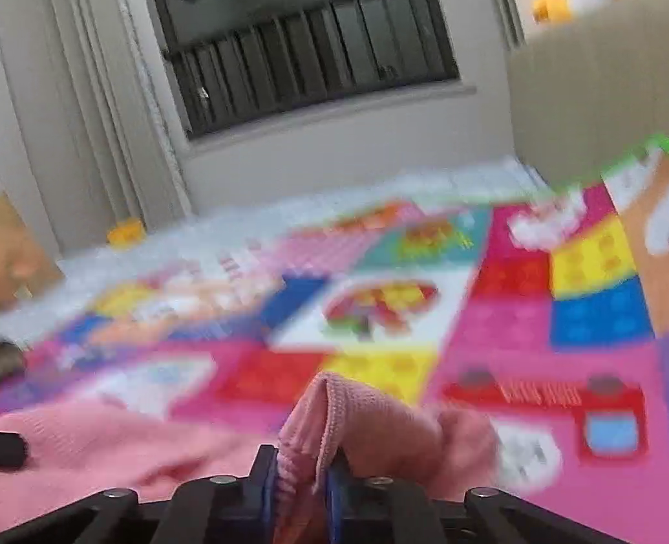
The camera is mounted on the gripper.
Which of these is closer to the viewer: the point at [481, 39] or the point at [306, 185]? Answer in JSON.
Answer:
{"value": "point at [481, 39]"}
Which of these is closer to the viewer: the point at [132, 279] or the point at [187, 375]? Answer in JSON.
Answer:
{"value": "point at [187, 375]"}
Judging from the image, how far is the point at [481, 39] from the point at [132, 279] in metres? Answer in JSON.
Answer:
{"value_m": 1.75}
Depth to the point at [201, 82], please. Give it in metres. Answer in JSON.
Answer:
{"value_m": 2.30}
i need the depth for the point at [127, 81]
Give it in metres. Answer in JSON.
Answer:
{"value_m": 2.16}
Measure the straight-line distance from the point at [201, 82] to the point at [406, 142]. Give it in metres. Answer in JSON.
Answer:
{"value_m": 1.08}
